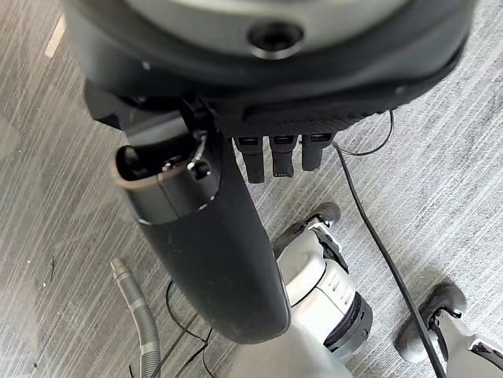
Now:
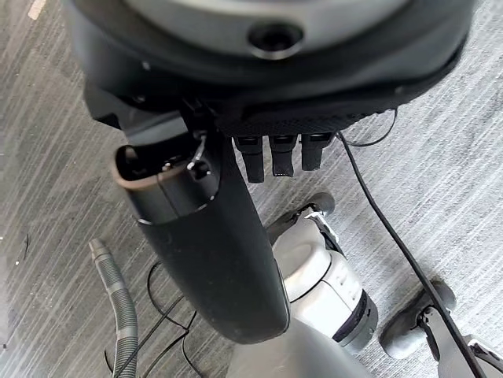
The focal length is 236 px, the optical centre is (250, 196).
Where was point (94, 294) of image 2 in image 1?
[117, 312]
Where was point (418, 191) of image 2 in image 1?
[422, 196]
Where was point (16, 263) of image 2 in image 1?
[44, 285]
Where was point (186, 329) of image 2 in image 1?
[205, 341]
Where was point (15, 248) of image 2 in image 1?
[42, 271]
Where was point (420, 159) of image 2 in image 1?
[421, 165]
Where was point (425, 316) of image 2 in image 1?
[436, 318]
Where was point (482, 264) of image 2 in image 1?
[491, 264]
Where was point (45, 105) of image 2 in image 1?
[65, 136]
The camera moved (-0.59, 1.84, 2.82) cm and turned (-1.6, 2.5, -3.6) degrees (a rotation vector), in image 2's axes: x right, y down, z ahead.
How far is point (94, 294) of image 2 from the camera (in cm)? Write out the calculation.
In image 1: (117, 312)
Lens distortion: small
With the camera's turn undone = (117, 312) rotated by (1.6, -2.5, 3.6) degrees = (98, 298)
Shift in x = 98 - 94 = 4 px, too small to triangulate
Depth ≈ 71.1 cm
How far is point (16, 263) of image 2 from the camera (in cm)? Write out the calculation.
In image 1: (44, 285)
Lens distortion: small
With the camera's turn undone = (44, 285) rotated by (1.6, -2.5, 3.6) degrees = (22, 267)
Shift in x = 22 - 16 = 6 px, too small to triangulate
Depth ≈ 78.3 cm
